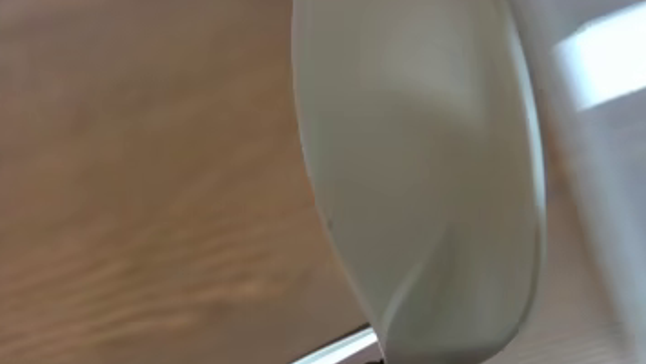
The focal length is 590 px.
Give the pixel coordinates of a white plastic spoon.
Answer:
(417, 168)

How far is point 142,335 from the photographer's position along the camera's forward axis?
40.2cm

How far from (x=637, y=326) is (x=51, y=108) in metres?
0.41

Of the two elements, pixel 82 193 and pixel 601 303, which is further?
pixel 82 193

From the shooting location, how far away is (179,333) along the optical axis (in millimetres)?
395

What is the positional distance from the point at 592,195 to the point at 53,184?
35.4 centimetres

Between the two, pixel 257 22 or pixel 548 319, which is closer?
pixel 548 319

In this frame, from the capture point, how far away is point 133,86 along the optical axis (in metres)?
0.42

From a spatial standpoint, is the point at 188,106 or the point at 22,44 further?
the point at 22,44

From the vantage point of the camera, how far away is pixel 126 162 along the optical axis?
41.6 cm

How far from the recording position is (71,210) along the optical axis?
1.392ft

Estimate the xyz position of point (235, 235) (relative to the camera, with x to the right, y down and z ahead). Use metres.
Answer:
(-0.054, 0.034, 0.390)

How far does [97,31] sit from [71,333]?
0.673 feet

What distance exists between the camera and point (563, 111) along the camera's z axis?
13.29 inches

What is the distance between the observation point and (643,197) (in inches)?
12.62

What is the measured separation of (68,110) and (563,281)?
1.136 ft

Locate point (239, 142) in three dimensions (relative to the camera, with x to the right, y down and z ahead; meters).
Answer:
(-0.052, -0.025, 0.394)

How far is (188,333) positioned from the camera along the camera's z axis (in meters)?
0.39
